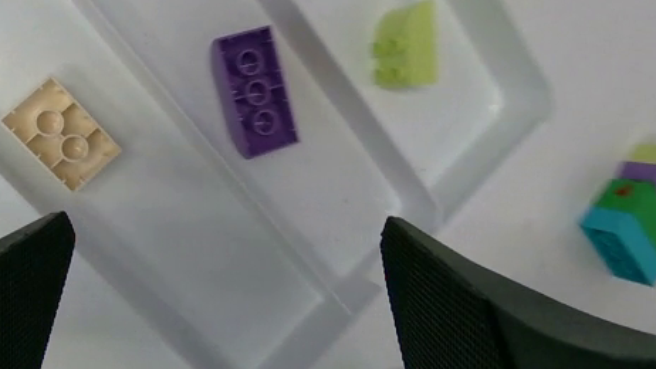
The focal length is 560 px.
**Question:** Pick false or true: the green lego at (x=405, y=53) is to the right of the green brick at (x=635, y=197).
A) false B) true
**Answer:** A

**Question:** If you edit the photo so the green brick at (x=635, y=197) and the green lego at (x=405, y=53) trade places, would the green lego at (x=405, y=53) then be on the left or right of the green brick at (x=635, y=197)?
A) right B) left
**Answer:** A

